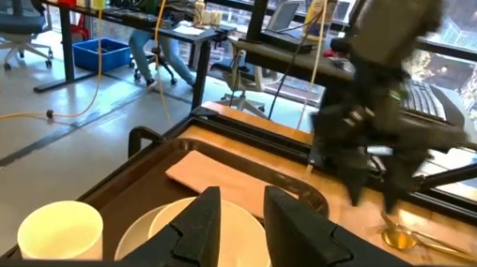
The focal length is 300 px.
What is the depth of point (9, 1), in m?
3.143
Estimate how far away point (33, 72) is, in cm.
289.9
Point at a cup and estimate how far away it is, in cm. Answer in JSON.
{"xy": [61, 229], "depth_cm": 34.9}
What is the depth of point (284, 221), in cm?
7.8
